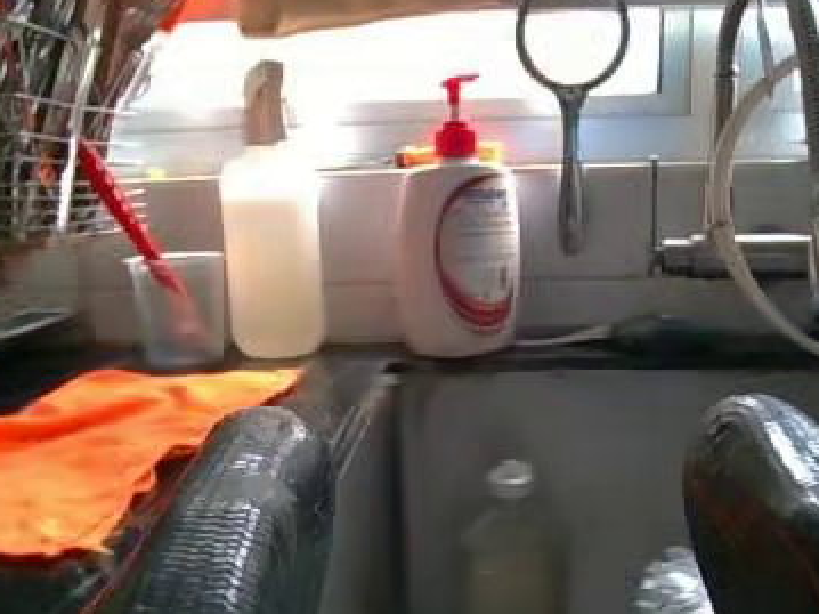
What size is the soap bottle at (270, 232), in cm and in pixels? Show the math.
Physical size ≈ 20.0 cm
Edges: (264, 62), (276, 356)
Size in pixels = √((276 − 264)² + (356 − 62)²) = 294 px
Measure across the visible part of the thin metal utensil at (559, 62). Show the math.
Physical size ≈ 7.0 cm
Edges: (523, 62), (621, 62)
Size in pixels = 621 − 523 = 98 px
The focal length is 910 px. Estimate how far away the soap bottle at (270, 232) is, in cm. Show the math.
Depth = focal length × physical size / size in pixels = 910 × 20.0 / 294 = 61.9 cm
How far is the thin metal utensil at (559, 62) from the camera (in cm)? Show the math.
Depth = focal length × physical size / size in pixels = 910 × 7.0 / 98 = 65.0 cm
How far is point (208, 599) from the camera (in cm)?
6.4
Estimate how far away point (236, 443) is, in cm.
8.9
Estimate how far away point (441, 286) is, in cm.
62.5
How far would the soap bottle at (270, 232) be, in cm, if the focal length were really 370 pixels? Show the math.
Depth = focal length × physical size / size in pixels = 370 × 20.0 / 294 = 25.2 cm
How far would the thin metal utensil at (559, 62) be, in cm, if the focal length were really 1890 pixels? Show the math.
Depth = focal length × physical size / size in pixels = 1890 × 7.0 / 98 = 135.0 cm
